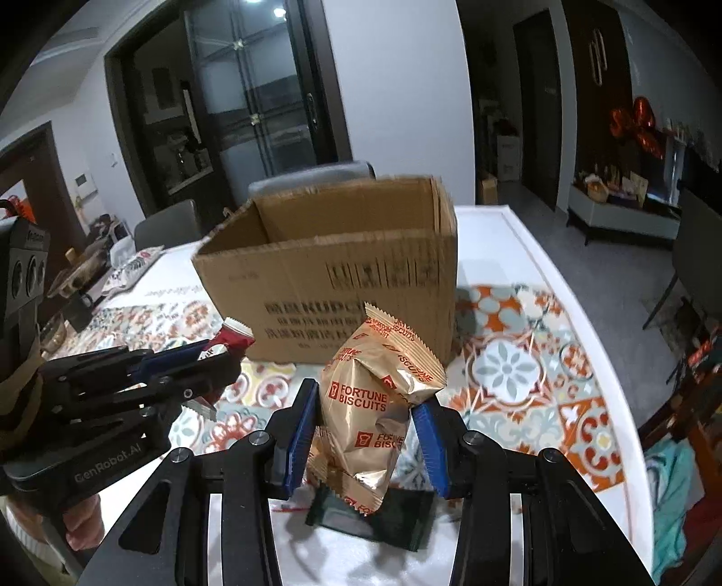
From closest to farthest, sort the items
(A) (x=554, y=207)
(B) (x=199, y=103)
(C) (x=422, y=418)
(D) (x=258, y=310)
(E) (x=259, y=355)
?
1. (C) (x=422, y=418)
2. (D) (x=258, y=310)
3. (E) (x=259, y=355)
4. (B) (x=199, y=103)
5. (A) (x=554, y=207)

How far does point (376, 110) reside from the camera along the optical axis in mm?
1042

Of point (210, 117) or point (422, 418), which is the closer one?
point (422, 418)

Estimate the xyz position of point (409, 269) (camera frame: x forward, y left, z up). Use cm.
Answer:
(19.6, -3.2, 3.0)

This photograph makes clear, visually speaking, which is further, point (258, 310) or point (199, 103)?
point (199, 103)

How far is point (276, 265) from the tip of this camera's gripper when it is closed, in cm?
12.9

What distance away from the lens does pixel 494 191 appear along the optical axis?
1249mm

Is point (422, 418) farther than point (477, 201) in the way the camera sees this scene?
No

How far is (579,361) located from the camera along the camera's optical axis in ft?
0.792

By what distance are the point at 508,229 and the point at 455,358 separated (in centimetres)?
34.2

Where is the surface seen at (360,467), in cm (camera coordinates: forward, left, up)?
(9.2, 0.2, -5.9)

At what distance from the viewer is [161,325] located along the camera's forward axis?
421 mm

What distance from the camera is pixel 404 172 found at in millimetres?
1245

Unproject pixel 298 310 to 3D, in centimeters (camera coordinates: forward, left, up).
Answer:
(24.3, 5.9, 0.0)

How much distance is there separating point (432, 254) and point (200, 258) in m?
0.198

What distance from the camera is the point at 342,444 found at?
0.093 m

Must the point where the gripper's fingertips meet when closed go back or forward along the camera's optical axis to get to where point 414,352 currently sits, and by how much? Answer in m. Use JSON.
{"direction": "back", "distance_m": 0.022}

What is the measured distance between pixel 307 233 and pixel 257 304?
14.4cm

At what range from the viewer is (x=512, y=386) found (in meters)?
0.243

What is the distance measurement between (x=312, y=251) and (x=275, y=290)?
5.7cm

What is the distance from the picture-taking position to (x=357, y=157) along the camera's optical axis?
121.8 centimetres

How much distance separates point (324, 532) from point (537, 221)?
102.58 inches

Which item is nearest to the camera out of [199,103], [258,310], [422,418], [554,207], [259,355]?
[422,418]

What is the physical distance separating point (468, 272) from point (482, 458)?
363mm

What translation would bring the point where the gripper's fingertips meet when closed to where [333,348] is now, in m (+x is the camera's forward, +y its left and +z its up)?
(0.145, 0.033, -0.001)

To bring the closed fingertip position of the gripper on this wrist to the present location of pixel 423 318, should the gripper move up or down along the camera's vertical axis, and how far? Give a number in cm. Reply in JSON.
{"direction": "up", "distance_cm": 3.0}

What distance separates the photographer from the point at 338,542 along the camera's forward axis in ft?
0.532
